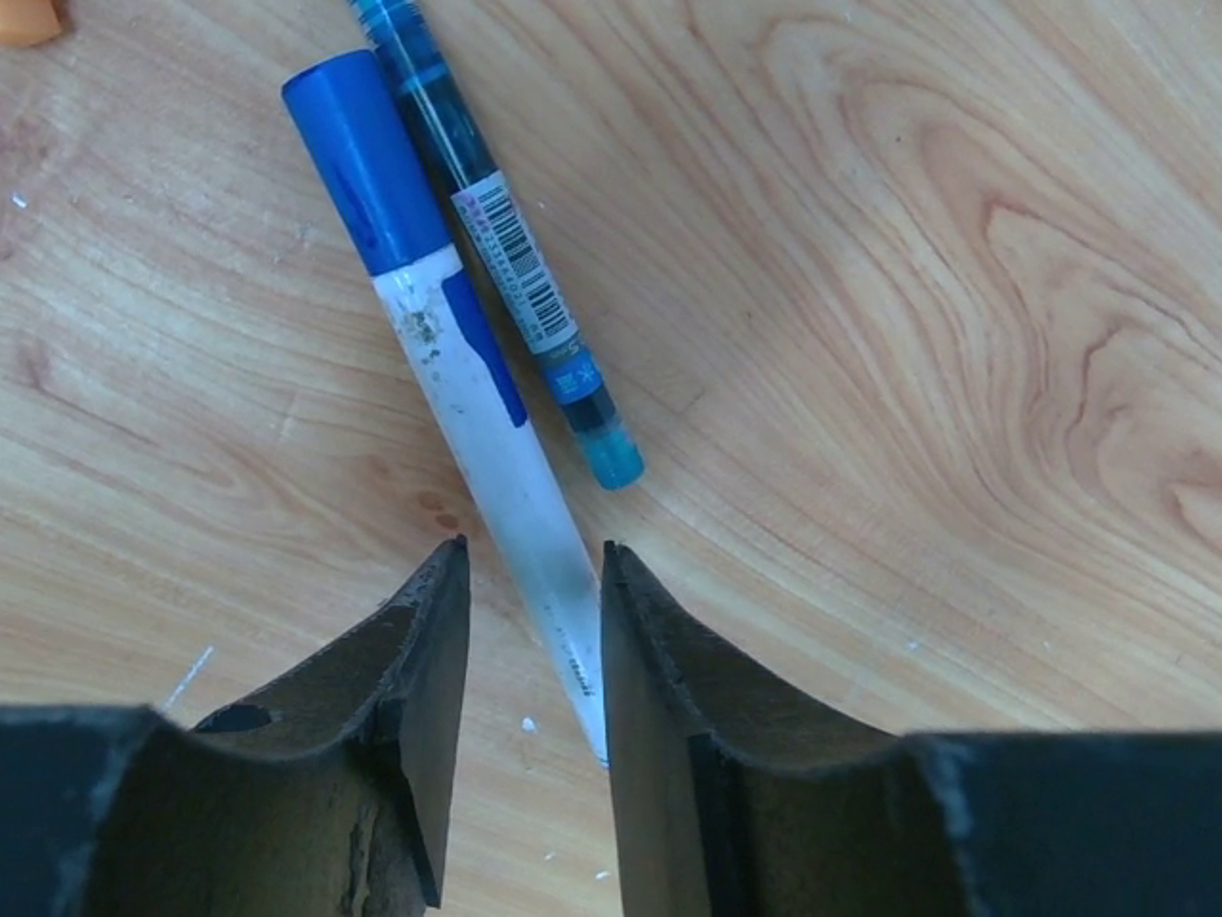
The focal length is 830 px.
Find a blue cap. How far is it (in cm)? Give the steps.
Location: (338, 96)
Opposite edges: (322, 64), (415, 261)
Size in the image = √((415 − 322)² + (261 − 64)²) = 218 px
True size ≈ 3.1 cm
Distance = focal length × true size ÷ size in the image = 830 × 3.1 ÷ 218 = 11.8 cm
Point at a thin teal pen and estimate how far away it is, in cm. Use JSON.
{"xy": [440, 123], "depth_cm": 12.8}
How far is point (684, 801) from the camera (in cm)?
6.3
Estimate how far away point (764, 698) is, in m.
0.082
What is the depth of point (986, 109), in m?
0.150
